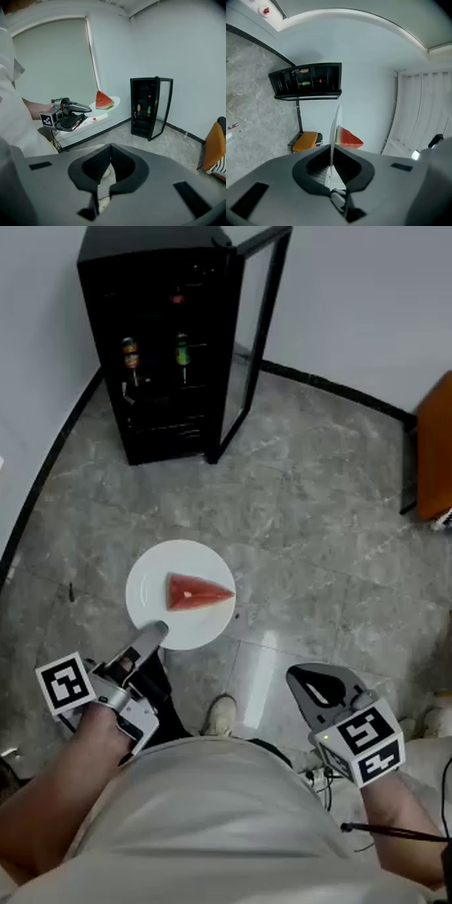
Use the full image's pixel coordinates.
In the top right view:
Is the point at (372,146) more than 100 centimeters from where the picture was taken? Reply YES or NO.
YES.

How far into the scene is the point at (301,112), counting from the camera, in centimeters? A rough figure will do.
152 centimeters.

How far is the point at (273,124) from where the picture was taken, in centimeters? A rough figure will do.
77 centimeters.

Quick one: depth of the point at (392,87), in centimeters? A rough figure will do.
145 centimeters.

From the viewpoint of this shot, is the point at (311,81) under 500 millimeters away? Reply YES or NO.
NO.

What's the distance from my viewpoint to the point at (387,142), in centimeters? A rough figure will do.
181 centimeters.

